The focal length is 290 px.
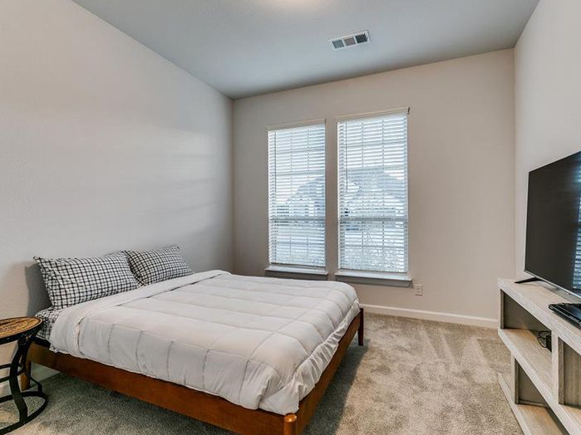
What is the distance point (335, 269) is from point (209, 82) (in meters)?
2.90

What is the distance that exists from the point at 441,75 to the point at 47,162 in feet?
12.4

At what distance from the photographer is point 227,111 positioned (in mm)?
4225

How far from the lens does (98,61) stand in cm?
265

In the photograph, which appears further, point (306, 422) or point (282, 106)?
point (282, 106)

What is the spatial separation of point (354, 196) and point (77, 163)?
109 inches

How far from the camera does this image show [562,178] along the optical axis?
57.4 inches

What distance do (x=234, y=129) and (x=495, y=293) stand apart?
3884 millimetres

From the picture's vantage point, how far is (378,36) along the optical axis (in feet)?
8.82

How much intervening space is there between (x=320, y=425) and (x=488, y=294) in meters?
2.35

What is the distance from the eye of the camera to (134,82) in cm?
294

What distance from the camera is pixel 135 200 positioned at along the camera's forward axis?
295 cm

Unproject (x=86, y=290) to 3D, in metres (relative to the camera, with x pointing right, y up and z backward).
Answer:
(-1.47, -0.53, -2.20)

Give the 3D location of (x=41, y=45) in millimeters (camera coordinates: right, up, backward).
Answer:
(-1854, 1296, -2282)

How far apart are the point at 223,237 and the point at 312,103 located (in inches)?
86.2

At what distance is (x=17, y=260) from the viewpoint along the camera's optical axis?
2.15 metres

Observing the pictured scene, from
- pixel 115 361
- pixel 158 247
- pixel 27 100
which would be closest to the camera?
pixel 115 361

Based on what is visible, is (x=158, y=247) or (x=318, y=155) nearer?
(x=158, y=247)

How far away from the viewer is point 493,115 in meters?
2.91

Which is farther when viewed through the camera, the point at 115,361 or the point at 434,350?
the point at 434,350

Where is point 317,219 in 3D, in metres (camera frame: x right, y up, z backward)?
(0.37, -0.03, -3.81)

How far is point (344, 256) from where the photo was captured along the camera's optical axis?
3.65 m

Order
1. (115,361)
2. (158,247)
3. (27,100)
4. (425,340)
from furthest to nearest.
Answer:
(158,247)
(425,340)
(27,100)
(115,361)
